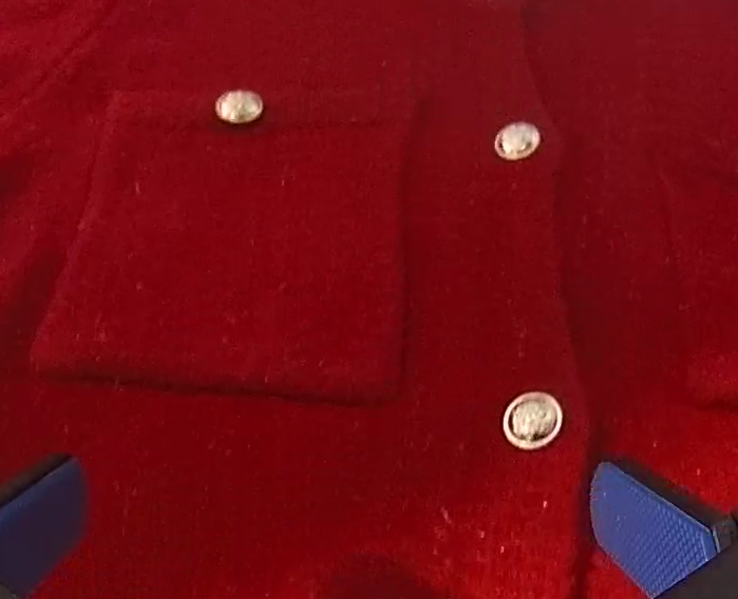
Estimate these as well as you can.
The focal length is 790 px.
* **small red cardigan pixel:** (291, 166)
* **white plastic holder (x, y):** not in frame
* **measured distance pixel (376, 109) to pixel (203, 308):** 0.111 meters
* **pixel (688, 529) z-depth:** 0.102 meters
